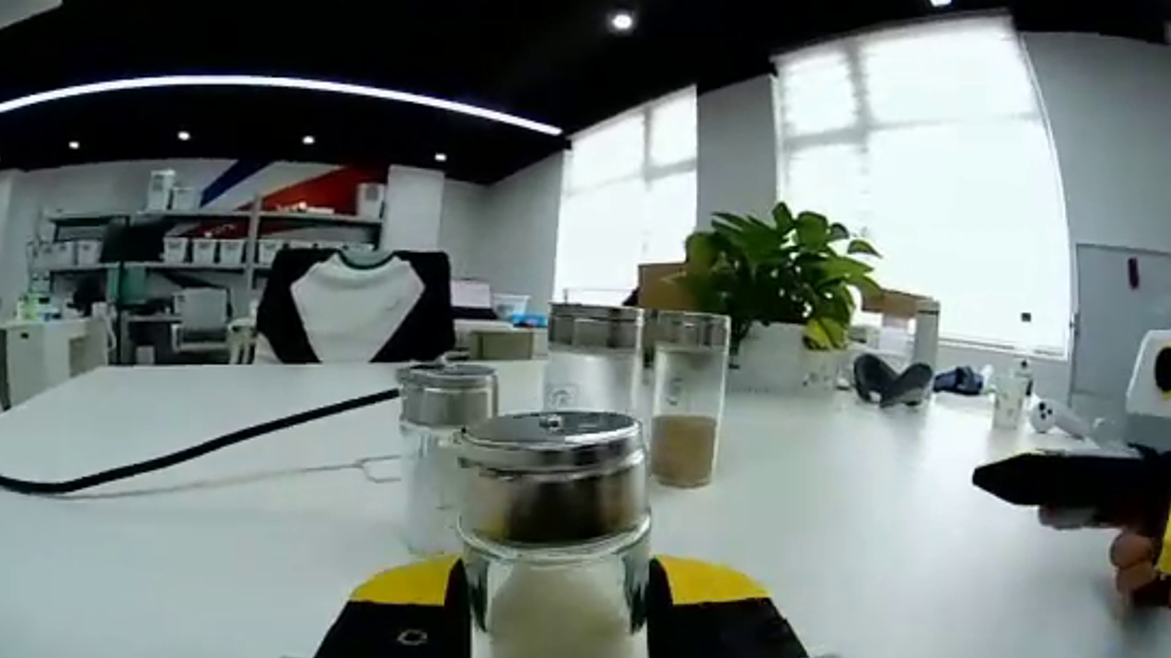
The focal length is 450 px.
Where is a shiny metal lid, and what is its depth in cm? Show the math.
Position in the image: (445, 395)
Endpoints: (402, 394), (497, 394)
Size in the image = 497 − 402 = 95 px
Physical size ≈ 4.1 cm
Distance from the camera = focal length × physical size / size in the image = 450 × 4.1 / 95 = 19.4 cm
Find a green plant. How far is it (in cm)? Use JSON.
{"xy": [790, 268], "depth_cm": 73.3}
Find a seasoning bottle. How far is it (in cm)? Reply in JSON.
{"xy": [555, 510], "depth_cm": 8.3}
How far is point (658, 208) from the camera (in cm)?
322.3
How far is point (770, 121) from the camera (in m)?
2.32
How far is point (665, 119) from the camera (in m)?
3.12
